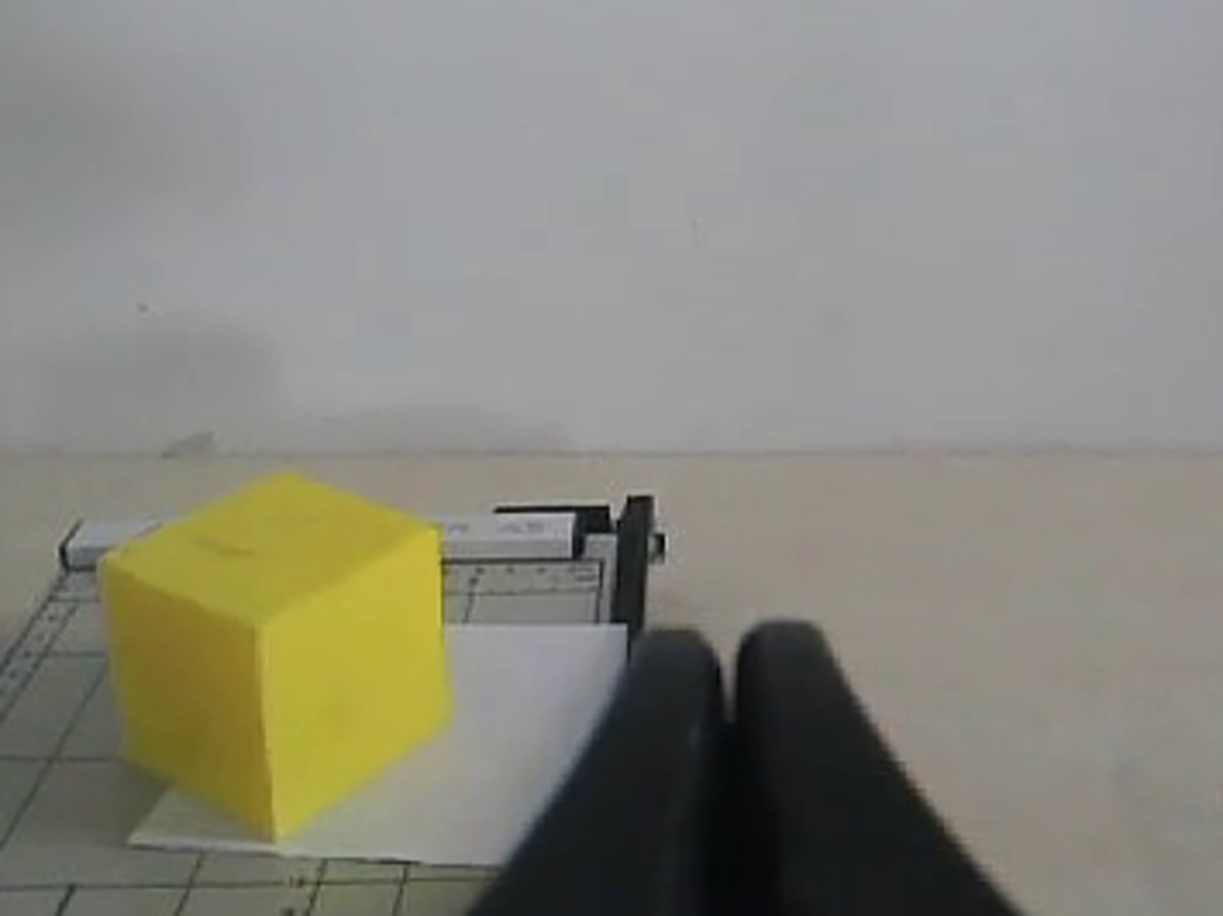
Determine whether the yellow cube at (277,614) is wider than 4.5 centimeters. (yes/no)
yes

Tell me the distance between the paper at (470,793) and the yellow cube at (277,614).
Straight line: 7.3 centimeters.

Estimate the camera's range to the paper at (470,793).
About 43.2 centimeters from the camera.

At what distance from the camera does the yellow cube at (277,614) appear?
I'd estimate 40.0 centimeters.

